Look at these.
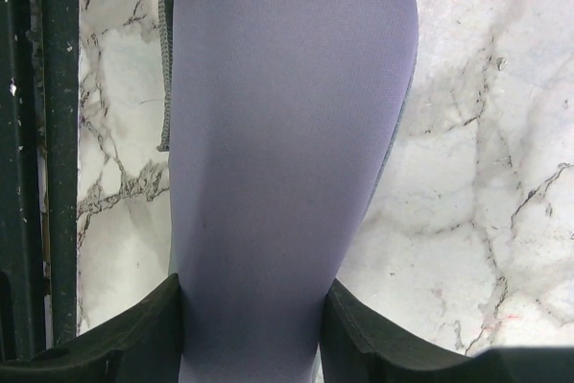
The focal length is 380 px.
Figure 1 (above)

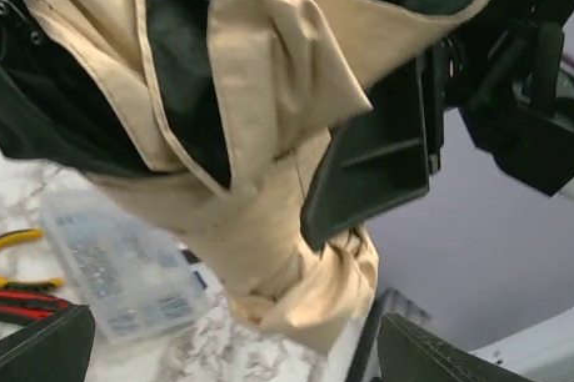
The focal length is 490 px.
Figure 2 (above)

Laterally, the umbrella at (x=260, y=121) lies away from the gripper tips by 0.008 meters to the right.
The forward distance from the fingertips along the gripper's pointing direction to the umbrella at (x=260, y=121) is 0.010 meters.
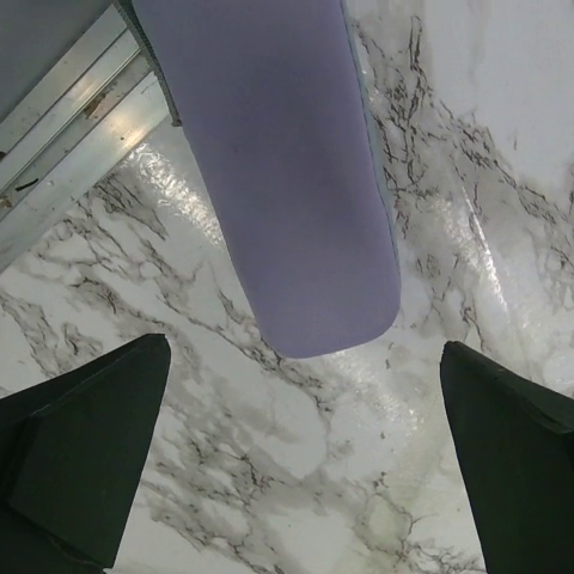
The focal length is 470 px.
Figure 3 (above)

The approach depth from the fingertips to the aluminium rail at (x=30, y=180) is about 0.119 meters.
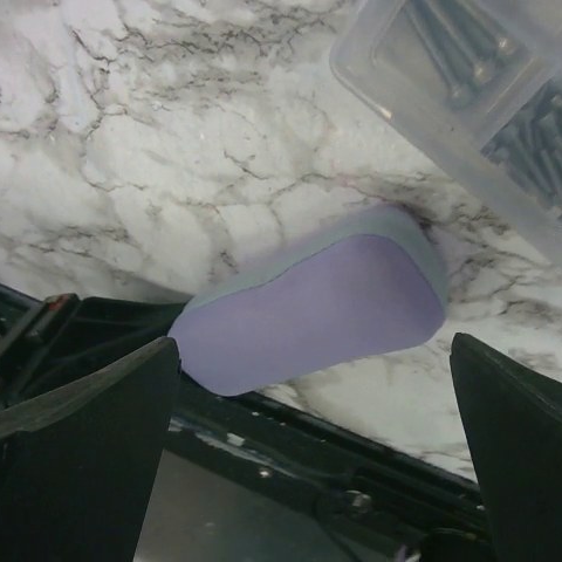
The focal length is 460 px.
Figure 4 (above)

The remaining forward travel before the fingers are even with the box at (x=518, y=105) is 0.094 meters.
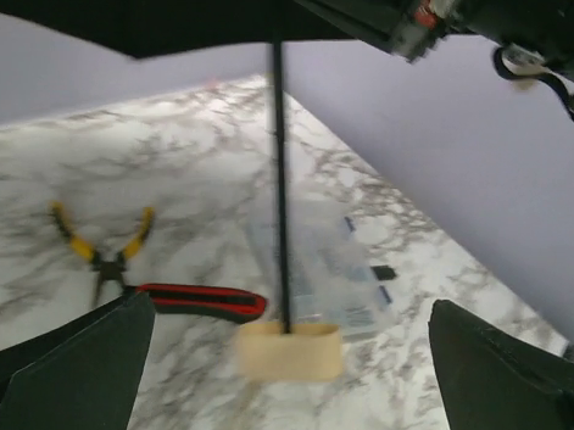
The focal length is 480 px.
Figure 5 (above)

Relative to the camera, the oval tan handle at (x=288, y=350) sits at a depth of 0.227 meters.
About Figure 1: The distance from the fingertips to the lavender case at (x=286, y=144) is 0.068 meters.
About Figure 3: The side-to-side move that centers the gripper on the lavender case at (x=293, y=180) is 0.004 meters to the left.
